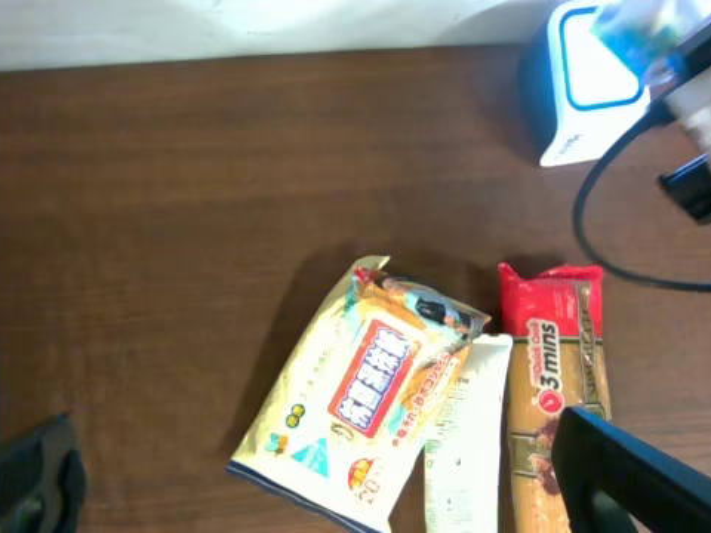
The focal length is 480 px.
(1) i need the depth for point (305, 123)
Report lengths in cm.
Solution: 46.6 centimeters
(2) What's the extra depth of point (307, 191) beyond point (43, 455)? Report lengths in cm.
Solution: 37.0 centimeters
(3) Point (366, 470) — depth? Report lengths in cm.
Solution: 36.5 centimeters
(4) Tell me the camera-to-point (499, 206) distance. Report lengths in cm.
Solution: 46.9 centimeters
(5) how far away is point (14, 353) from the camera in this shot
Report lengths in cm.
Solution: 38.2 centimeters
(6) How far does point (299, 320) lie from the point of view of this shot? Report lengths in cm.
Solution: 41.9 centimeters
